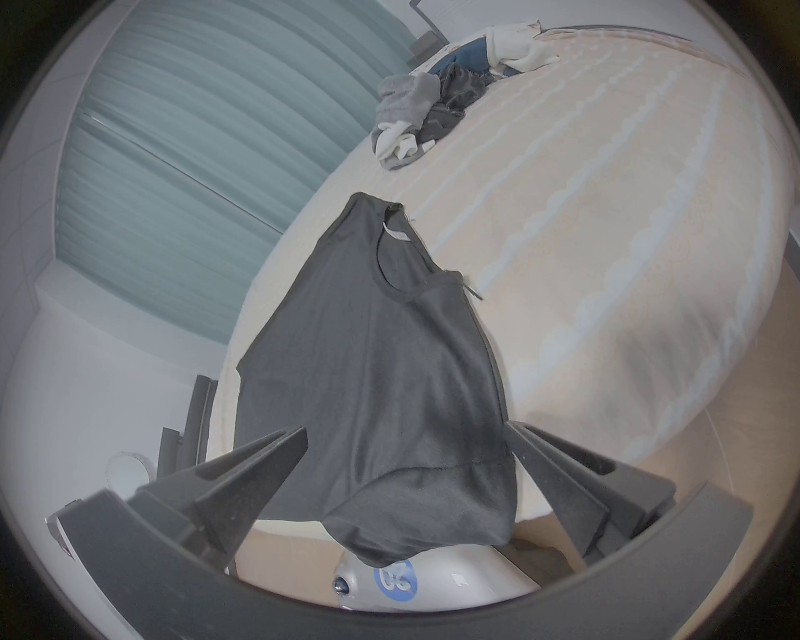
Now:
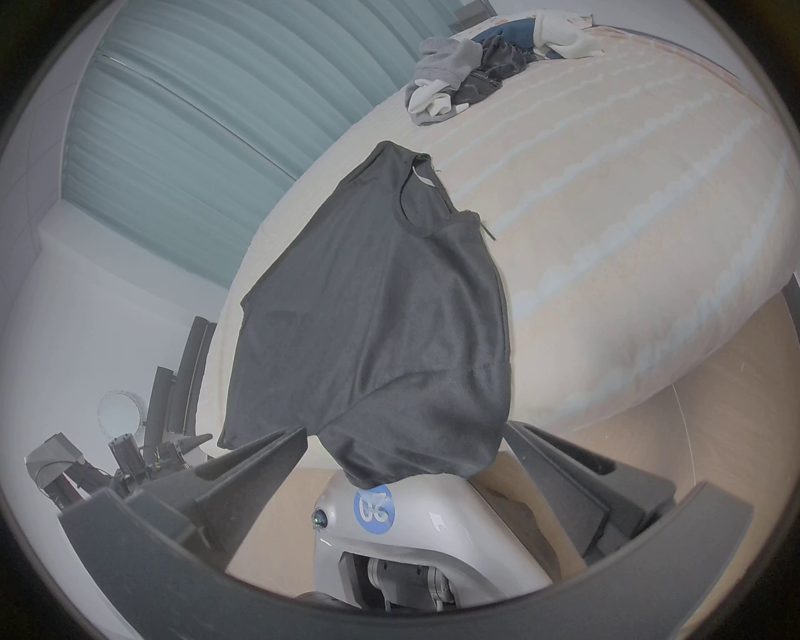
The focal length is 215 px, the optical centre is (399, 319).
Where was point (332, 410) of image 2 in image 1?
[332, 497]
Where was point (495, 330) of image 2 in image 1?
[493, 415]
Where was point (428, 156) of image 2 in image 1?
[400, 205]
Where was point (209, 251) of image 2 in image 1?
[205, 309]
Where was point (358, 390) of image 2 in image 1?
[354, 479]
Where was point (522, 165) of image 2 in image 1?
[500, 202]
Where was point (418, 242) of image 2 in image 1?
[398, 308]
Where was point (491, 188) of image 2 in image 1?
[470, 236]
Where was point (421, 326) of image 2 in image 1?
[411, 411]
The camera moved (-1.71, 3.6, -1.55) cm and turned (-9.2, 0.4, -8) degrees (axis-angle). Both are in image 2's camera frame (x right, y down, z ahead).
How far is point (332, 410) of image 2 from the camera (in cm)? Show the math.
Match in image 1: (332, 497)
Lens distortion: too large to triangulate
Depth by eye ≈ 19.3 cm
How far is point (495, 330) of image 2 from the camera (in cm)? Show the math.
Match in image 1: (493, 415)
Lens distortion: too large to triangulate
Depth by eye ≈ 13.4 cm
